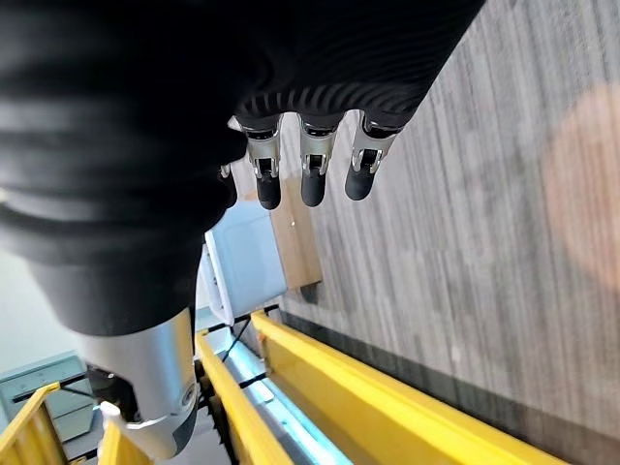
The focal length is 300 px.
[INFO] depth to the spot at column 415, row 196: 0.72 m
[INFO] depth to the spot at column 292, row 280: 1.18 m
[INFO] 3D dist the spot at column 493, row 157 to the spot at column 206, row 222: 0.64 m
[INFO] farther target (the spot at column 616, row 268, the spot at column 206, row 222): the spot at column 616, row 268
[INFO] the spot at column 543, row 302 z distance from camera: 0.55 m
[INFO] depth to the spot at column 383, row 212: 0.83 m
[INFO] camera-to-spot at column 493, row 157 distance: 0.56 m
